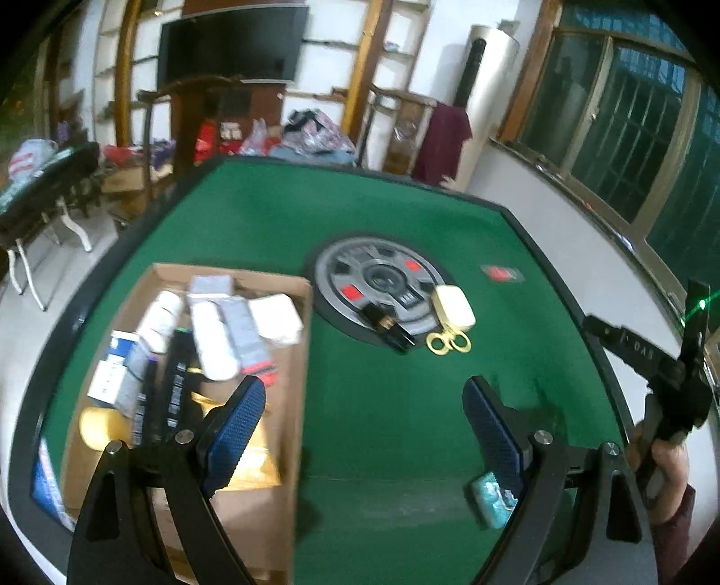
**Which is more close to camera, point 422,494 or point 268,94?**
Point 422,494

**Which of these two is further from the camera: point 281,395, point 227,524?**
Point 281,395

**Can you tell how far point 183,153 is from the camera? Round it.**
Around 73 centimeters

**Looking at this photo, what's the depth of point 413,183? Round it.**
Around 68 centimeters

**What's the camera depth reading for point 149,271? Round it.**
Around 26 centimeters

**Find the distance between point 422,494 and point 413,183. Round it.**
Around 69 centimeters

